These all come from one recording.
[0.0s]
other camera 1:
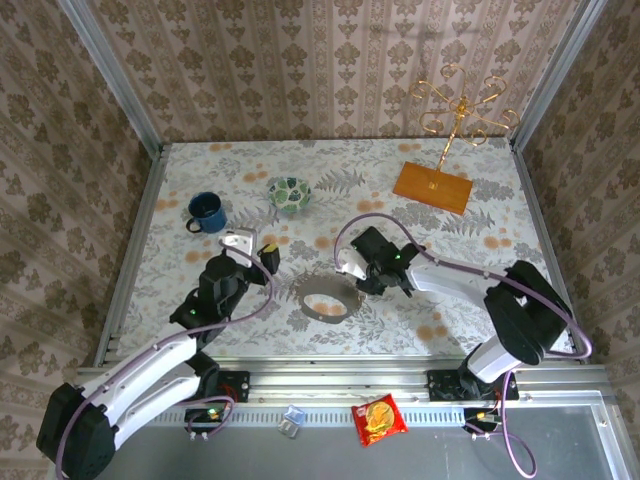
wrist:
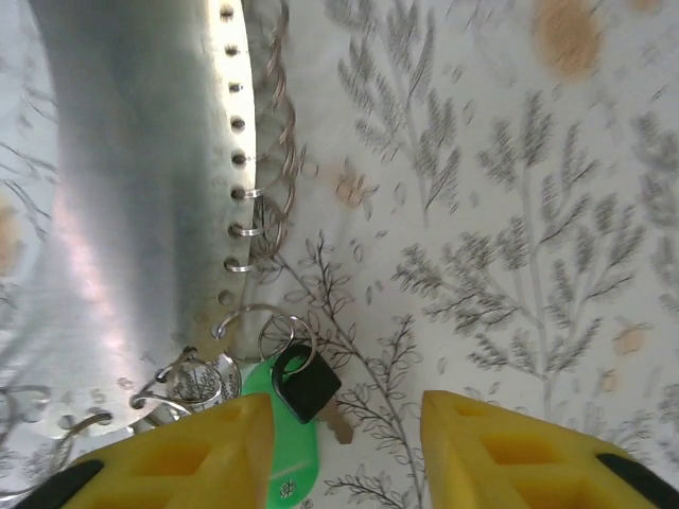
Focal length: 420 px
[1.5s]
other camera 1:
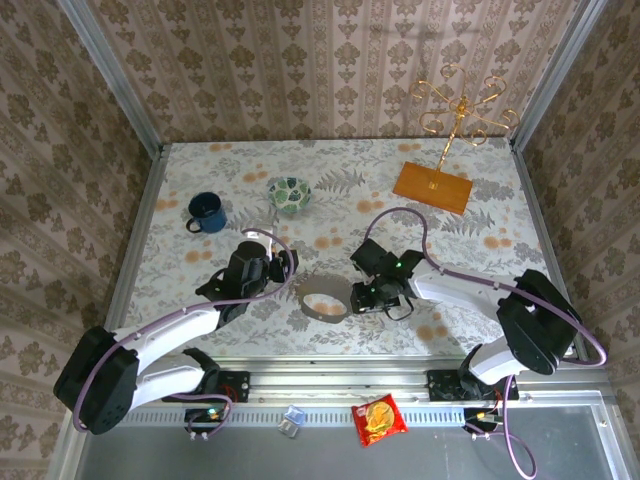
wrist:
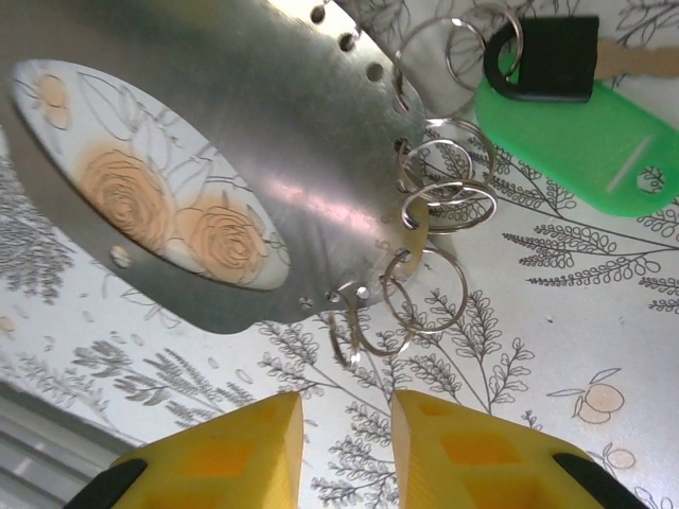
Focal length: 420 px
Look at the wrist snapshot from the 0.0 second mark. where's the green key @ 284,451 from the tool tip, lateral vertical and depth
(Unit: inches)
Looks like 0.7 inches to the left, 1.4 inches down and 0.7 inches forward.
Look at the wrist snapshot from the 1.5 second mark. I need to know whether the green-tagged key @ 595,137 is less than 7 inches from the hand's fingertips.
Yes
